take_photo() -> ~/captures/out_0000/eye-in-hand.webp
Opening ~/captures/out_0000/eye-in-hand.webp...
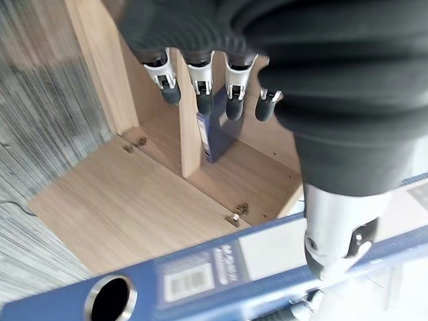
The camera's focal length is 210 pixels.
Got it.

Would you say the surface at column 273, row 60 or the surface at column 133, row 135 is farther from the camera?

the surface at column 133, row 135

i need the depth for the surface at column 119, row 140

roughly 95.5 cm

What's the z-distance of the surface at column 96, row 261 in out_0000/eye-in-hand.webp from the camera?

roughly 68.1 cm

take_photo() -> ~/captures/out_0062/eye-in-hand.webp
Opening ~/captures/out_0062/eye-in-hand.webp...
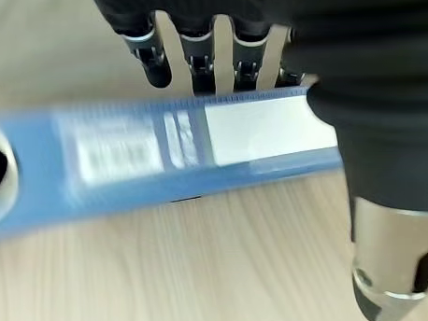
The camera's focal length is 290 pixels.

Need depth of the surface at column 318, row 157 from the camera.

roughly 13.9 cm

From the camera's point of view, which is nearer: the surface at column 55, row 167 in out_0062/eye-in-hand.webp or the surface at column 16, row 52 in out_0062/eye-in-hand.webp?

the surface at column 55, row 167 in out_0062/eye-in-hand.webp

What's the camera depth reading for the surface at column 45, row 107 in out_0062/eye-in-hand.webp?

roughly 24.4 cm

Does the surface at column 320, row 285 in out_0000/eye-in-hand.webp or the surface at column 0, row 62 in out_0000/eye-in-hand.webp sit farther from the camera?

the surface at column 0, row 62 in out_0000/eye-in-hand.webp

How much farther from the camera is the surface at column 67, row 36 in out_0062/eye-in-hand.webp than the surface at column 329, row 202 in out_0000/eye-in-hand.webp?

12.6 cm

